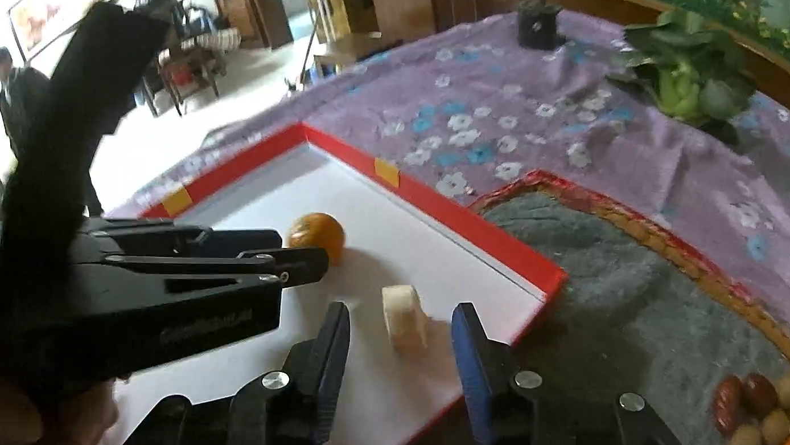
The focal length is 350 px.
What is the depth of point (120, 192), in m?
1.871
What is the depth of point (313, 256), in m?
0.169
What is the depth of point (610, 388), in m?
0.131
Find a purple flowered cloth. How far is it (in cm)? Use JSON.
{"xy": [469, 111], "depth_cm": 31.9}
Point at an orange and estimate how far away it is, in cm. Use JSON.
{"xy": [313, 229], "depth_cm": 19.0}
